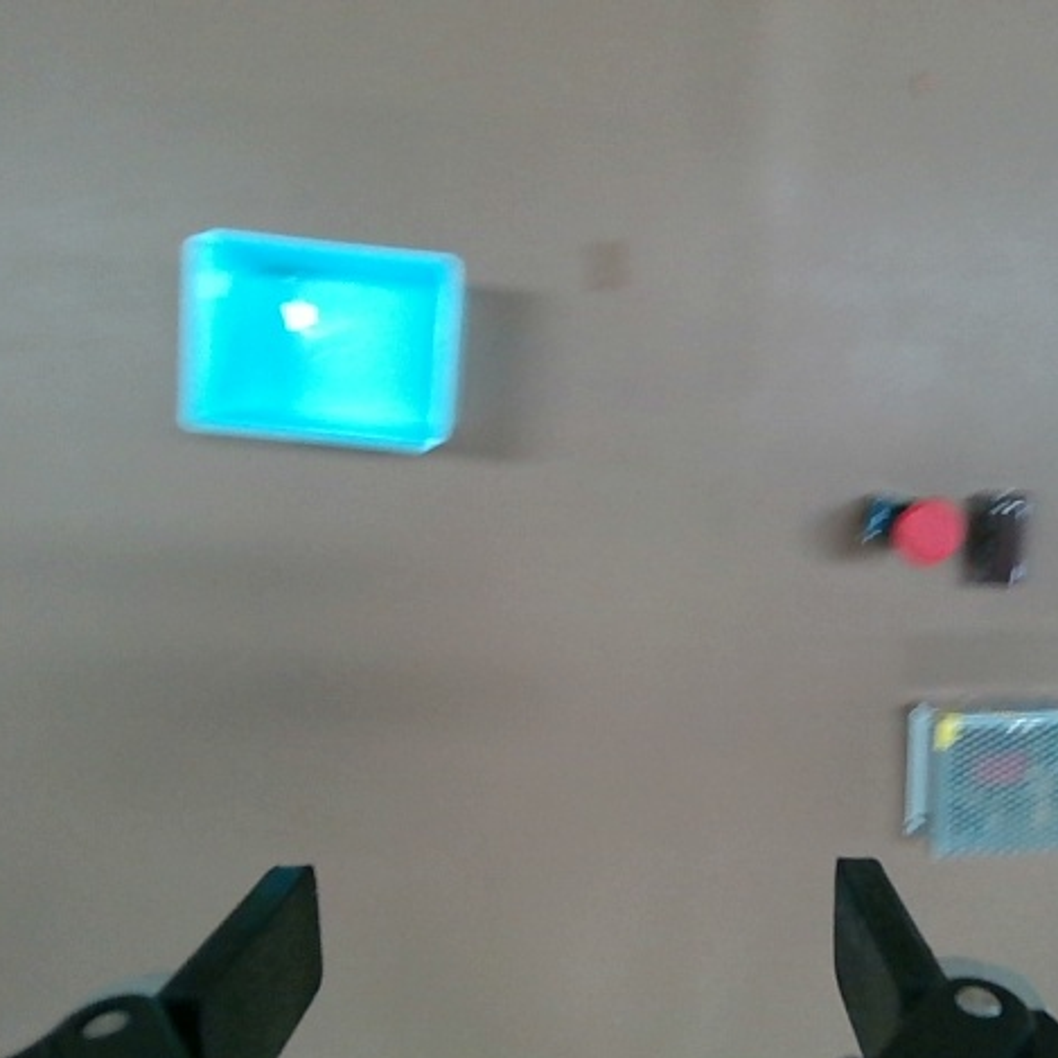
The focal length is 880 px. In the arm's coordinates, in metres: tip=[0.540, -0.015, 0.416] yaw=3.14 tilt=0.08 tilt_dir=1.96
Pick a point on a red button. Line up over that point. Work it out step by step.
Red button: at (928, 531)
Where the gripper would land: (601, 539)
Error right in the picture ≈ 0.209 m
Error up in the picture ≈ 0.005 m
Picture right, in the arm's axes = (cos(yaw), sin(yaw)) = (cos(3.14), sin(3.14)) = (-1.000, 0.002)
Picture up, in the arm's axes = (-sin(yaw), cos(yaw)) = (-0.002, -1.000)
Move = error right * picture right + error up * picture up = 0.209 * (-1.000, 0.002) + 0.005 * (-0.002, -1.000) = (-0.209, -0.005) m
Goal = tip + move = (0.540, -0.015) + (-0.209, -0.005) = (0.331, -0.020) m
Distance to move = sqrt((-0.209)^2 + (-0.005)^2) = 0.209 m
Lined up to begin with (within 0.02 m)? 0.209 >= 0.02, so no
